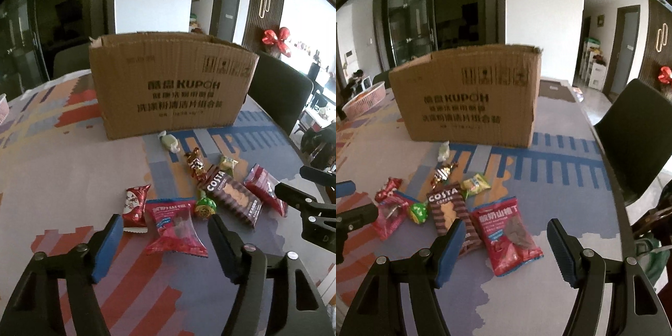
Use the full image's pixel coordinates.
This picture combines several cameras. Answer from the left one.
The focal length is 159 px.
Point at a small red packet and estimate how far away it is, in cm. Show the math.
Location: (135, 206)
Endpoints: (133, 232), (137, 186)
Size in pixels = sqrt((137 - 133)**2 + (232 - 186)**2) = 46 px
Actual size ~ 5.0 cm
Distance from the camera = focal length * actual size / size in pixels = 159 * 5.0 / 46 = 17.3 cm
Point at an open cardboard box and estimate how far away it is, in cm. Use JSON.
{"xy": [167, 85], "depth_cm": 18.2}
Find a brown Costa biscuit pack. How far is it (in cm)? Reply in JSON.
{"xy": [232, 198], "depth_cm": 17.9}
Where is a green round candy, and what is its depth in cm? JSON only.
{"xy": [204, 206], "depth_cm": 16.4}
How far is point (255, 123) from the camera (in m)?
0.295
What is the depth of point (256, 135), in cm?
27.2
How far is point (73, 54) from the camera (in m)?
0.485
